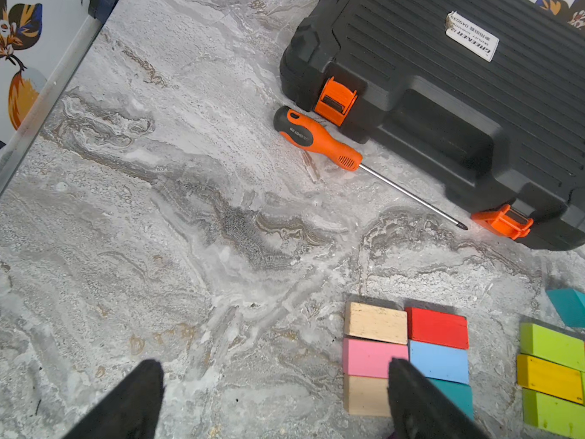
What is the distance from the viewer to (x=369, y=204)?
1.116ft

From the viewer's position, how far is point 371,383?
27.1 centimetres

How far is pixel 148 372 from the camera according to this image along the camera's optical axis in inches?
3.40

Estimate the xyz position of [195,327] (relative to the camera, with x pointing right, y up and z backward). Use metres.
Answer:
(-0.093, -0.095, -0.268)

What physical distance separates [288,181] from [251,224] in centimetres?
6.5

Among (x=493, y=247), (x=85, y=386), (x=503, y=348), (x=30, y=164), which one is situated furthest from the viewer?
(x=493, y=247)

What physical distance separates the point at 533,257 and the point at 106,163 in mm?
502

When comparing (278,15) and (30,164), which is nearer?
(30,164)

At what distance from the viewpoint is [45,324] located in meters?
0.24

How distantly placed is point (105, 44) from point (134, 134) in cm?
12.7

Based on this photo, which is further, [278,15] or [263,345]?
[278,15]

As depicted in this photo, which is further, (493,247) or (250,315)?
(493,247)

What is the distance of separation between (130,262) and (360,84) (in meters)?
0.28

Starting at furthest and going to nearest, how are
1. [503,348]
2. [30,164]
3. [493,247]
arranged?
1. [493,247]
2. [503,348]
3. [30,164]

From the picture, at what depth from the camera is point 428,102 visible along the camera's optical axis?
1.017ft

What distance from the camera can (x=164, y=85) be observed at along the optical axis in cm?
33.4

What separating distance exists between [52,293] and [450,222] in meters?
0.42

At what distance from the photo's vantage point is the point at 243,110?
34.5 centimetres

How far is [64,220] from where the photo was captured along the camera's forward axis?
271 mm

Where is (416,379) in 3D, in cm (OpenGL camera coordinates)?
(3.5, -4.3, -8.6)

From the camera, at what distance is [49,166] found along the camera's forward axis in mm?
283

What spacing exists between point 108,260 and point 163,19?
0.977 feet

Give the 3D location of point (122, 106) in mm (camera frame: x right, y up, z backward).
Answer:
(-196, 122, -316)
